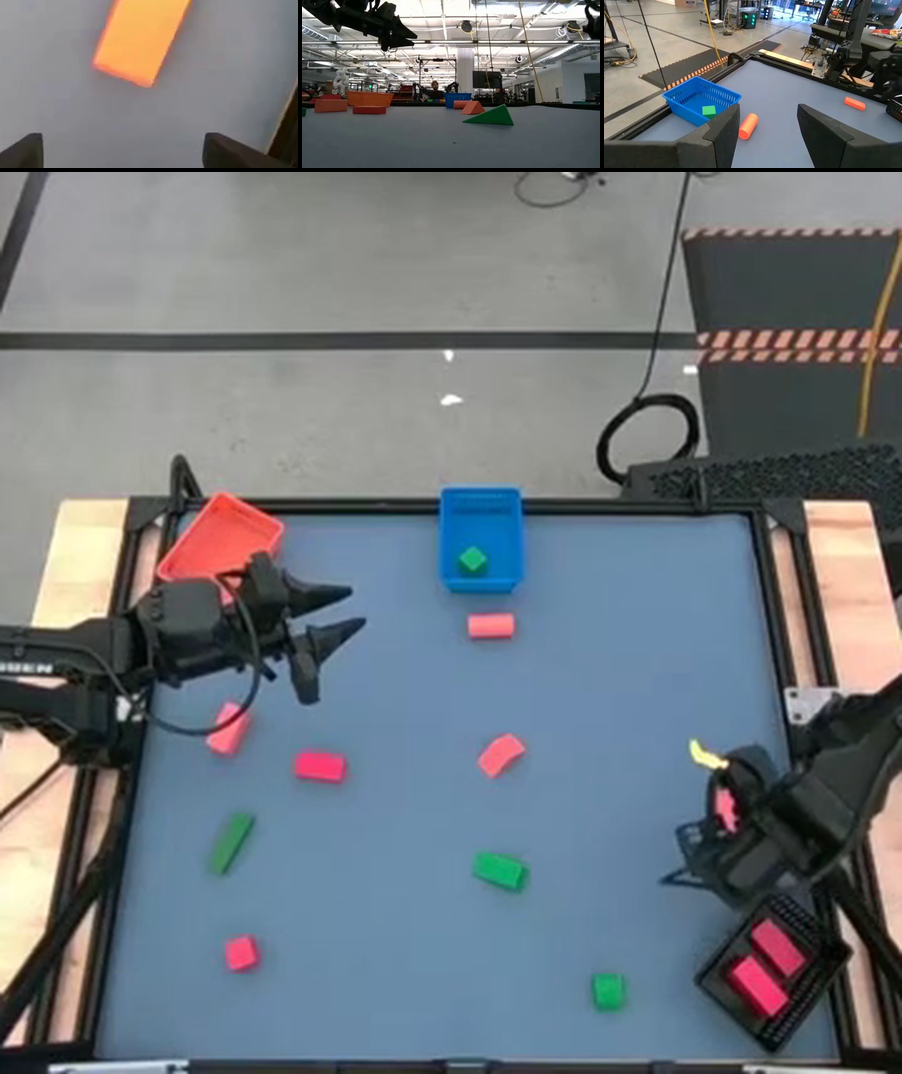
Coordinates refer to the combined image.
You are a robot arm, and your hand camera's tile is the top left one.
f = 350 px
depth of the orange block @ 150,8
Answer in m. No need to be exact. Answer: Approximately 0.15 meters.
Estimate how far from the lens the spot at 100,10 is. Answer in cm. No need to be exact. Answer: 16 centimeters from the camera.
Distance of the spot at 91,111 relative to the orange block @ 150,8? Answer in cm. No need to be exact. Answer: Around 6 centimeters.
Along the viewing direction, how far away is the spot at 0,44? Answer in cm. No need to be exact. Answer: Around 16 centimeters.
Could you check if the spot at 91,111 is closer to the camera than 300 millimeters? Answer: yes
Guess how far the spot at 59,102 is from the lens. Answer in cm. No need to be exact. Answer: Around 17 centimeters.
